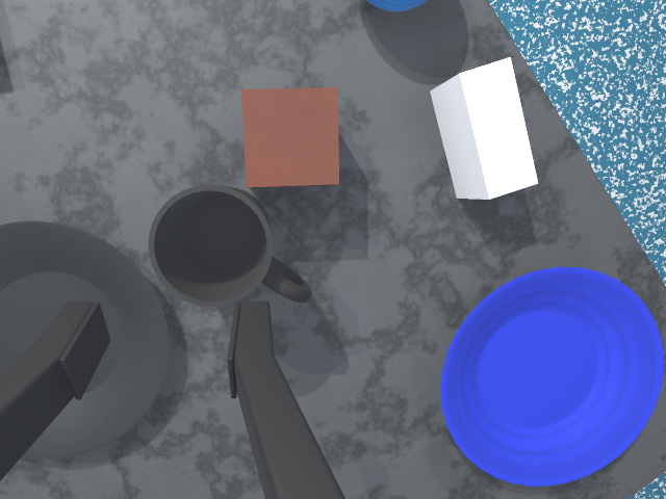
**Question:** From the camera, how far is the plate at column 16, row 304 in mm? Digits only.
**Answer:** 279

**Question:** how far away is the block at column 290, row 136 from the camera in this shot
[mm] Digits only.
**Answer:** 244

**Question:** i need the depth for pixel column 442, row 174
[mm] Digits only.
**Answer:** 323

